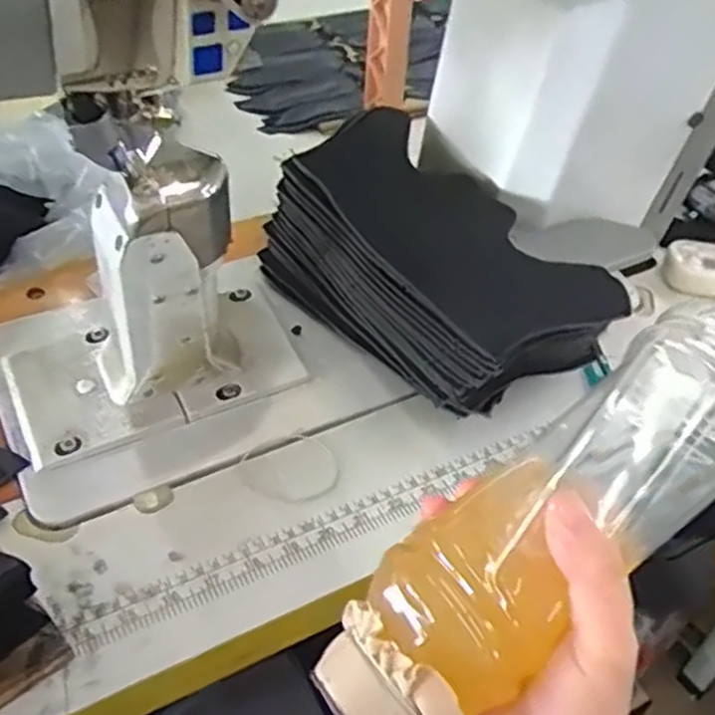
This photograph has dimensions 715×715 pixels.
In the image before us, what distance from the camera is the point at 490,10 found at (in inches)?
19.14

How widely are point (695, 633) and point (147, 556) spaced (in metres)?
0.984

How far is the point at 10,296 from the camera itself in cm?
58.3

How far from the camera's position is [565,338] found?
48.9cm

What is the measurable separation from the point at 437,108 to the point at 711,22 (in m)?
0.191

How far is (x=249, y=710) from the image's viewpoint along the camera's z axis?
51.7 cm

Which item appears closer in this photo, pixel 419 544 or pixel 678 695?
pixel 419 544

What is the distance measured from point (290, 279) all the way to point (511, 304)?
7.41 inches

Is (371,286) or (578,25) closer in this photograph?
(578,25)

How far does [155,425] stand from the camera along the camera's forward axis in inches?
20.43

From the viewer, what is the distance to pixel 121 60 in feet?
1.115

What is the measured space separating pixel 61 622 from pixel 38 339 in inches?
8.37

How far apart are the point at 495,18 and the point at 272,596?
0.385 metres

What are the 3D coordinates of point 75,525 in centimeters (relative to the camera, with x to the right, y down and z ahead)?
(-17.7, 10.5, 48.0)

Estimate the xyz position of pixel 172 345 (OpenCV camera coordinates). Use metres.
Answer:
(-0.120, -0.008, 0.497)

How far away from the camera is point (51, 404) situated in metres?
0.512

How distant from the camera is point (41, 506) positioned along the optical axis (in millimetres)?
482

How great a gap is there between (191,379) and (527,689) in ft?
1.084

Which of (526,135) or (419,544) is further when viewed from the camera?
(526,135)

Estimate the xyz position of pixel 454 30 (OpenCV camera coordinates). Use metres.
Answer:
(0.068, -0.230, 0.536)

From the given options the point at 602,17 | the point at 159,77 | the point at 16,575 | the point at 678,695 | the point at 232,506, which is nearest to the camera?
the point at 159,77

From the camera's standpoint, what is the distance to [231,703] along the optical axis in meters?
0.522

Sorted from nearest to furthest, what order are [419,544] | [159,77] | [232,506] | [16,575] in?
[419,544]
[159,77]
[16,575]
[232,506]
